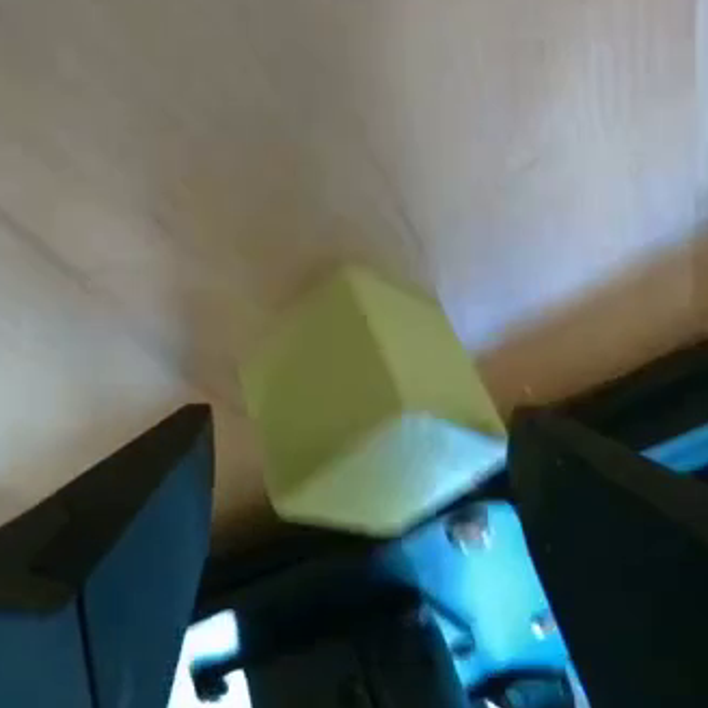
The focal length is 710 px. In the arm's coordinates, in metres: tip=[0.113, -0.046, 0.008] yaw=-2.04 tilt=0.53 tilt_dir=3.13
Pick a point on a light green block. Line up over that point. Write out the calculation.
Light green block: at (368, 398)
Where the gripper would land: (362, 444)
Gap right in the image ≈ 0.000 m
Gap up in the image ≈ 0.013 m
Image right, in the arm's axes = (cos(yaw), sin(yaw)) = (cos(-2.04), sin(-2.04)) = (-0.452, -0.892)
Image up, in the arm's axes = (-sin(yaw), cos(yaw)) = (0.892, -0.452)
Move = gap right * image right + gap up * image up = 0.000 * (-0.452, -0.892) + 0.013 * (0.892, -0.452) = (0.012, -0.006) m
Target = tip + move = (0.113, -0.046) + (0.012, -0.006) = (0.125, -0.052) m
Length of the move = sqrt(0.012^2 + (-0.006)^2) = 0.013 m
Lined up to begin with (within 0.02 m)? 0.013 < 0.02, so yes
